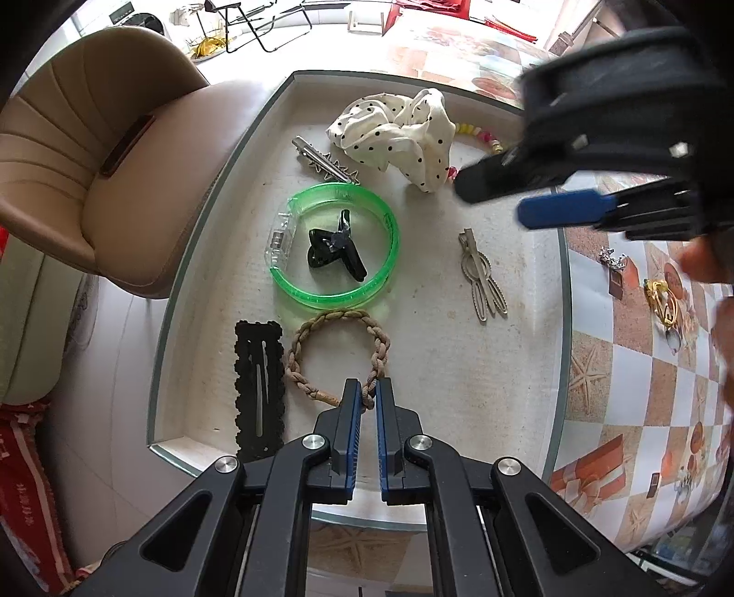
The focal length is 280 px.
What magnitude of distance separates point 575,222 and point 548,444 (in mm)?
113

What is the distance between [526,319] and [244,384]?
0.17 m

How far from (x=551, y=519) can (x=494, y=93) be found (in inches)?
13.86

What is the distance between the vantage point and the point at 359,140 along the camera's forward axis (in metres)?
0.14

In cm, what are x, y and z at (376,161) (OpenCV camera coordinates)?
(0.4, -8.7, 14.5)

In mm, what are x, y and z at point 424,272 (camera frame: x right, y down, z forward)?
(31, -24, 162)

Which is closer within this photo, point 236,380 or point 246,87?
point 236,380

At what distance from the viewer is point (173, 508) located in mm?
45

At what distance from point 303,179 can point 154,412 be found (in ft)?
0.57

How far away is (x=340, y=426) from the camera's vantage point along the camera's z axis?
3.48 inches

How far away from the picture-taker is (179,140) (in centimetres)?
34.6

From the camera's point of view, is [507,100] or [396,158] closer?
[396,158]

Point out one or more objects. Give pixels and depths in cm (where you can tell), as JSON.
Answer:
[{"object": "braided tan bracelet", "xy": [340, 317]}, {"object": "green bangle", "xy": [390, 239]}, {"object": "shallow tray", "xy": [504, 413], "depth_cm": 14.6}, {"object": "silver star clip", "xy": [321, 160], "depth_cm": 17.1}, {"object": "silver hair clip", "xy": [481, 276], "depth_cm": 16.0}, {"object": "black snap clip", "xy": [259, 380], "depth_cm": 14.2}]

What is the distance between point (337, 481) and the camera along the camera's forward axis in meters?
0.07

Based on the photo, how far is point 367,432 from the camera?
0.14 metres

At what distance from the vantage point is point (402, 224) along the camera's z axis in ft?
0.55

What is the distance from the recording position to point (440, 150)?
140 millimetres

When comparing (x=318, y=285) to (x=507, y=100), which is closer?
(x=318, y=285)
